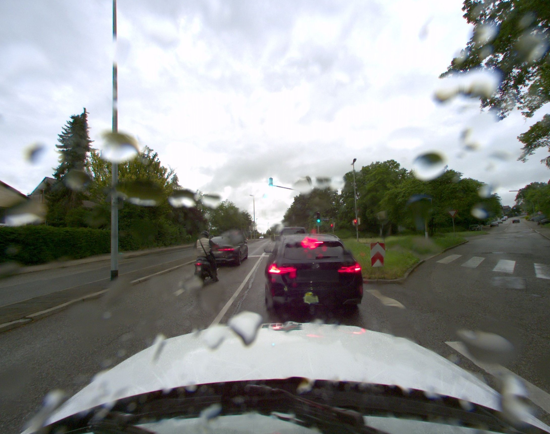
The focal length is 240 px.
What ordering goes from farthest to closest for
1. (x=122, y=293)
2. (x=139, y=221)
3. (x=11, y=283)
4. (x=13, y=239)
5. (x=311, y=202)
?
(x=311, y=202) > (x=139, y=221) > (x=13, y=239) > (x=11, y=283) > (x=122, y=293)

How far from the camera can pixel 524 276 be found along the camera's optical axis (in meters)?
7.08

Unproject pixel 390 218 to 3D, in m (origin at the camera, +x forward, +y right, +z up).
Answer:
(20.04, 9.60, -0.17)

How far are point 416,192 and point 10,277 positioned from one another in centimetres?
2314

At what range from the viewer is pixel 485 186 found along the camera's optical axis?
176 feet

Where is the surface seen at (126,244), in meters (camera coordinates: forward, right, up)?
(23.46, -14.14, -2.63)

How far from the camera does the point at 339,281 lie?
4207 mm

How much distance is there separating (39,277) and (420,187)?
2183 centimetres

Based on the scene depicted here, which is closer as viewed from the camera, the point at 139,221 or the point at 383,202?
the point at 383,202

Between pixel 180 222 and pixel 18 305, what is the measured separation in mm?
36876

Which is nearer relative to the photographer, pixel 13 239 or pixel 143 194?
pixel 13 239

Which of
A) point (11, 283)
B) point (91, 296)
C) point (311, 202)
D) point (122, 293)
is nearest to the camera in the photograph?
point (91, 296)

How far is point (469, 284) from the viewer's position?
6257 mm

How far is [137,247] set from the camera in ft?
82.7

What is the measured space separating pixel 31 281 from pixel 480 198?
7110 centimetres

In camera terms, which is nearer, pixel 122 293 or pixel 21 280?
pixel 122 293

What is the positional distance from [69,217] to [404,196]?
29.7 metres

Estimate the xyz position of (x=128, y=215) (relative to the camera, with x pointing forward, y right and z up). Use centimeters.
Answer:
(2411, -1422, 9)

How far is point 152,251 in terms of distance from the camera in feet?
80.0

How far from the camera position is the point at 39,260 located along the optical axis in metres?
14.8

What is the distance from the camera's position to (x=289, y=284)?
4162 mm

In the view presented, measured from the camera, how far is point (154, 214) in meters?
29.2

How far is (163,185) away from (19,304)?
25990 mm
